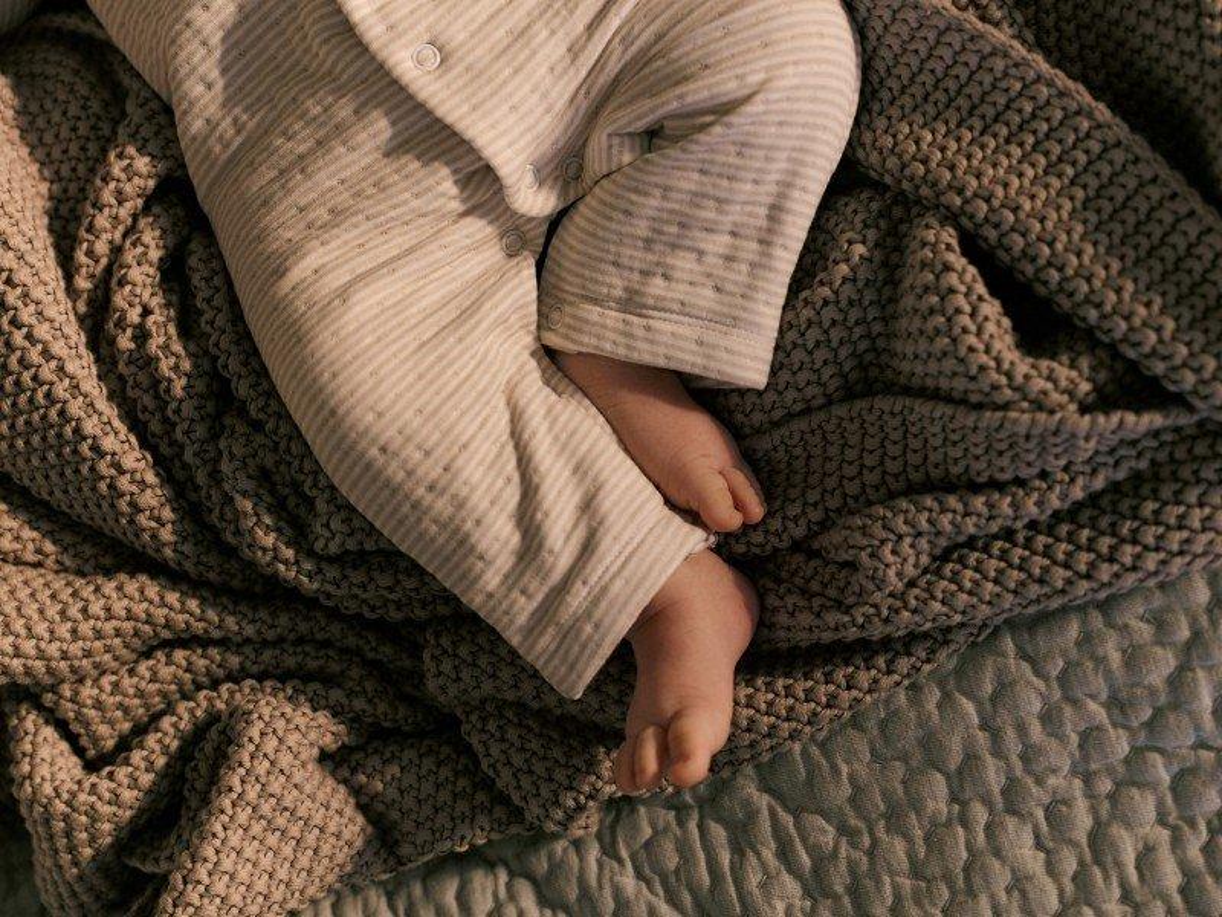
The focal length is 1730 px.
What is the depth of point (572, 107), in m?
0.629
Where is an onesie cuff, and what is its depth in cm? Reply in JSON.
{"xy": [659, 343], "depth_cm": 61.5}
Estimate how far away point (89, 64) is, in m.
0.700
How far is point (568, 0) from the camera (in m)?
0.622
